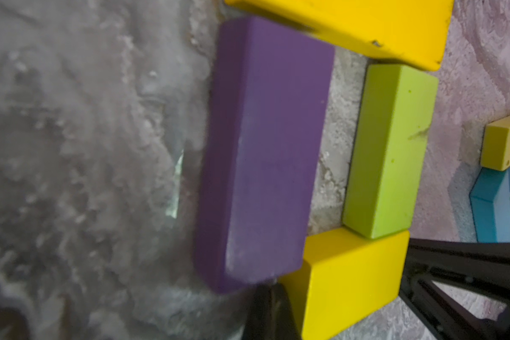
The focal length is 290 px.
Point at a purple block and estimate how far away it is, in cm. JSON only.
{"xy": [272, 65], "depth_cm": 6.6}
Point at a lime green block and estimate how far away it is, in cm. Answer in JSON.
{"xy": [399, 90], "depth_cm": 10.0}
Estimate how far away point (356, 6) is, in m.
0.08
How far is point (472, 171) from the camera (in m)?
0.20
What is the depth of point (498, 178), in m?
0.20
